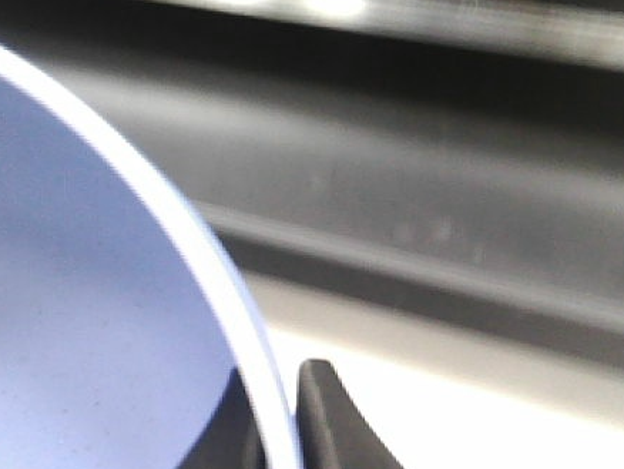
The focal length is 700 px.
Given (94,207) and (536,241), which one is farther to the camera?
(536,241)

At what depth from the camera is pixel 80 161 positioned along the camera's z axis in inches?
4.75

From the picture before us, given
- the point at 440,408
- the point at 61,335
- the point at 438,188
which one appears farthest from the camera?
the point at 440,408

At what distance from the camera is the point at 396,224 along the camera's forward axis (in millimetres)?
334

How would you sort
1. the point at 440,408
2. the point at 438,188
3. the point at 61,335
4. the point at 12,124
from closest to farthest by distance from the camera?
1. the point at 12,124
2. the point at 61,335
3. the point at 438,188
4. the point at 440,408

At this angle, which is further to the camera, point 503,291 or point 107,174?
point 503,291

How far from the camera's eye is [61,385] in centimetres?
14.4

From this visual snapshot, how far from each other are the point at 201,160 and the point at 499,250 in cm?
15.3

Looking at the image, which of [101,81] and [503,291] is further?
[101,81]

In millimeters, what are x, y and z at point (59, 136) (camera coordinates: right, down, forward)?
(-43, -17, 117)

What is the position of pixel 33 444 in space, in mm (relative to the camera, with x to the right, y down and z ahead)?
(-58, 43, 145)

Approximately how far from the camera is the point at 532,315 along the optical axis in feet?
1.004

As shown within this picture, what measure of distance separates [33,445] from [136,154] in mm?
76

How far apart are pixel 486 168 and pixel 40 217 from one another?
0.827 feet

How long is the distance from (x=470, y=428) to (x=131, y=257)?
10.92 inches

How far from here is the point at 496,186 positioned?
0.339 metres

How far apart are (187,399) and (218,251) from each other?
4.7 cm

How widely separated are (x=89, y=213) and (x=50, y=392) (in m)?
0.042

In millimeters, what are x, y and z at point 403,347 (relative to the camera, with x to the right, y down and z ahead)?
(49, 60, 375)

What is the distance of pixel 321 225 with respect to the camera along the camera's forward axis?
1.102 ft

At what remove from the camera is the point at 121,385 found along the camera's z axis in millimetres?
141

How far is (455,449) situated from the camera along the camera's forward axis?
0.365m

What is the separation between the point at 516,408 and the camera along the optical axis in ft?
1.188
